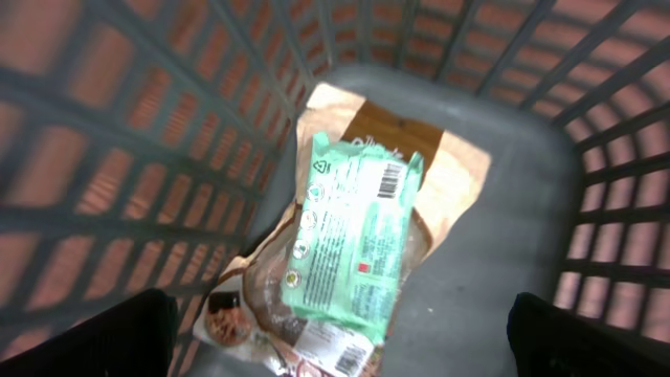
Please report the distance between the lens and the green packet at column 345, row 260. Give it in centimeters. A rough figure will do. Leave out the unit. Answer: 22
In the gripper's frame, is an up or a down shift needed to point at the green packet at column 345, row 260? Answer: down
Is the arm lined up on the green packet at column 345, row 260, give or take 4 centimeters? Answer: No.
